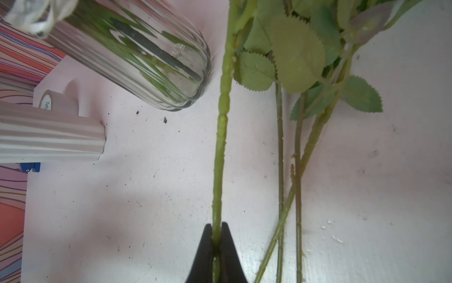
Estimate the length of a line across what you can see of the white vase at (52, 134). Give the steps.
Physical size: about 7.6 cm
Edges: (52, 111), (52, 160)
Size in pixels = 160 - 111 = 49 px
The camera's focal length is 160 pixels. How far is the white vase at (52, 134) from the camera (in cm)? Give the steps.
Distance from the camera = focal length * physical size / size in pixels = 160 * 7.6 / 49 = 24.8 cm
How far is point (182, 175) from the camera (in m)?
0.21
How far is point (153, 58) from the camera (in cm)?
14.8
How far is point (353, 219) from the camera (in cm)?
12.6
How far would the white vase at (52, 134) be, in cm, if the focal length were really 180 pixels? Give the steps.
Distance from the camera = focal length * physical size / size in pixels = 180 * 7.6 / 49 = 27.9 cm
